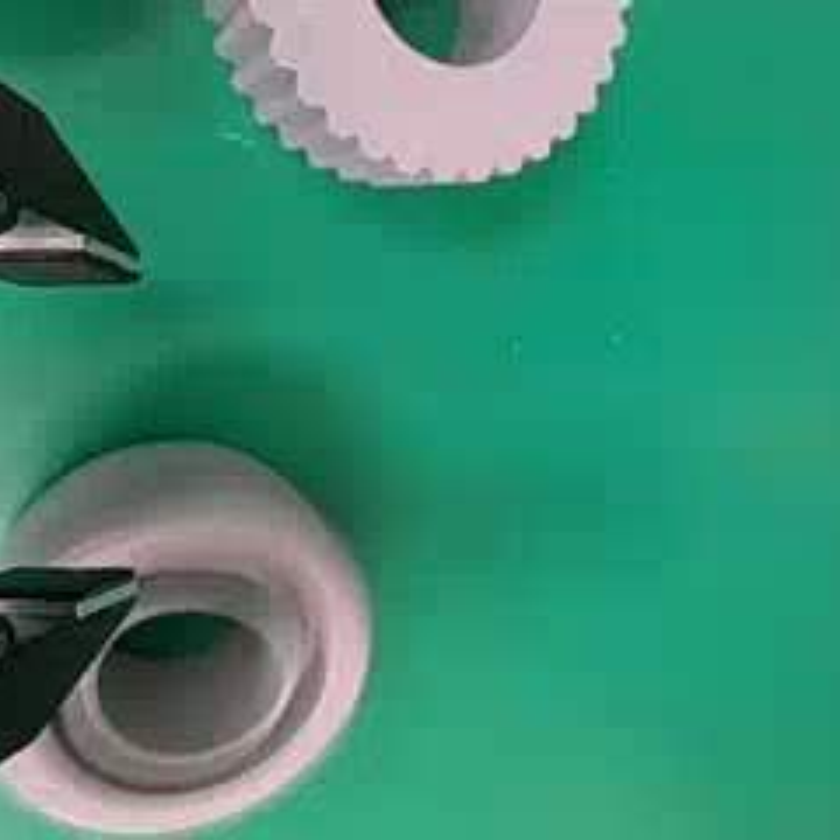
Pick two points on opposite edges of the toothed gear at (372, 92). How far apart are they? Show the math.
Actual size: about 9.5 cm
Opposite edges: (243, 92), (596, 92)
Apparent size = 596 - 243 = 353 px
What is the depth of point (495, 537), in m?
0.284
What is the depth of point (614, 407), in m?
0.295
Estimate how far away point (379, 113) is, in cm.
18.2
